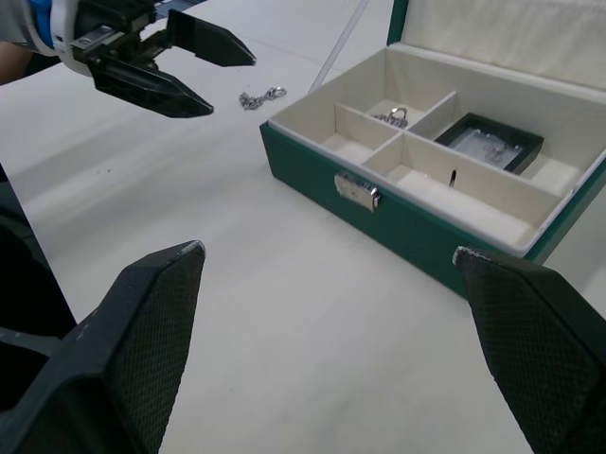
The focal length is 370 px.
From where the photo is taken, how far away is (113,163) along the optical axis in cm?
41.1

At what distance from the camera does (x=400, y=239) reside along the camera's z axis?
0.26m

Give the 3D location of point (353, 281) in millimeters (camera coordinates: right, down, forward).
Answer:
(35, 39, 262)

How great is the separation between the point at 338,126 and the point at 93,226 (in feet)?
0.83

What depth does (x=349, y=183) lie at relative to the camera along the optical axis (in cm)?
25.0

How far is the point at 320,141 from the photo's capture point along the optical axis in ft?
1.19

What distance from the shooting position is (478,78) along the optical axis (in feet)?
1.02

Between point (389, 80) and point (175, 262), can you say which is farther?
point (389, 80)

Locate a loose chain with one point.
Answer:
[262,97]

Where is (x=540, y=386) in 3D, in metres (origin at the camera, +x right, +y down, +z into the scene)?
(0.044, 0.030, 0.069)

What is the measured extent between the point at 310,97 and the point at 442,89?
5.00 inches

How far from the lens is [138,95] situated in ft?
0.80

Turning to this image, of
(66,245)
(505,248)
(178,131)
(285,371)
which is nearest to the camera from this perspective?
(505,248)

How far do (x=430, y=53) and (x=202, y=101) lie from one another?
0.742ft

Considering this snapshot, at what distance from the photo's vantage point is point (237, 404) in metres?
0.22

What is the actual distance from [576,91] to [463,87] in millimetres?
85

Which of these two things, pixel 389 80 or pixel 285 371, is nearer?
pixel 285 371

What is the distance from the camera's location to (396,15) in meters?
0.36
